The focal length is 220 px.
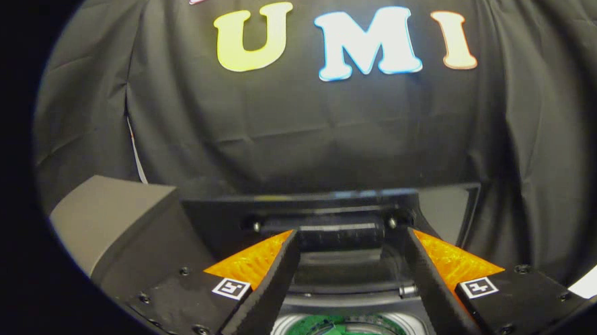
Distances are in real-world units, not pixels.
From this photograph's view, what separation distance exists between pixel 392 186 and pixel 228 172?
25.05 inches

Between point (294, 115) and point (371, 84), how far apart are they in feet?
0.955

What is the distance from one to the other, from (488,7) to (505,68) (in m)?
0.389

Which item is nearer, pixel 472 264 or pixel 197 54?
pixel 472 264

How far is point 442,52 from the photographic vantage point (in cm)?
57.0

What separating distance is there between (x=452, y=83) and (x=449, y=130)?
21.1cm

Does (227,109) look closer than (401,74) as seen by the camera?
No

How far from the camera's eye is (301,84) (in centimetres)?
71.2

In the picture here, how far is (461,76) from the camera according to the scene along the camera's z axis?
1.919ft

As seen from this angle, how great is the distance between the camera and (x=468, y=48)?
53.2cm

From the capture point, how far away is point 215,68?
0.722 meters

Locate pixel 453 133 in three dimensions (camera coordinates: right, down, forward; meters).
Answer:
(0.576, -0.142, 0.671)

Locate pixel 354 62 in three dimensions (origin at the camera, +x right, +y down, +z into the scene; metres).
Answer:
(0.174, -0.409, 0.653)

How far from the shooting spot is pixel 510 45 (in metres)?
0.393

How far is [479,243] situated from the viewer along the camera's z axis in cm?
70.1

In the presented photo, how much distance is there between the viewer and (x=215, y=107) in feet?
2.515

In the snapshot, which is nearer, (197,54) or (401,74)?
(401,74)

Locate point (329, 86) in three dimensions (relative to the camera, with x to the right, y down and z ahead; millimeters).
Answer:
(94, -313, 697)

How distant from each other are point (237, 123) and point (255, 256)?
2.395 ft

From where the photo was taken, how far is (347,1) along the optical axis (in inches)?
22.82

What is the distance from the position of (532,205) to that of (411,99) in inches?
24.95
